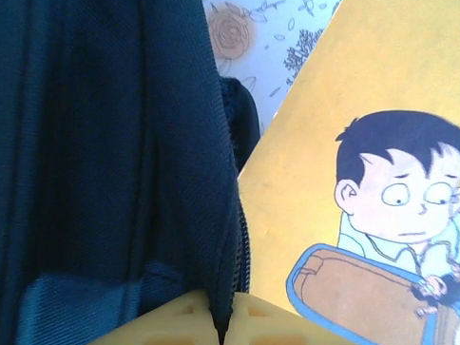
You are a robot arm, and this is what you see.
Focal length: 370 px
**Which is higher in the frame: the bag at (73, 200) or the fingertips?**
the bag at (73, 200)

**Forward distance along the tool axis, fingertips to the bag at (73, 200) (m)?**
roughly 0.041 meters

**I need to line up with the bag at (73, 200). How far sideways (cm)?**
5.0 centimeters to the left

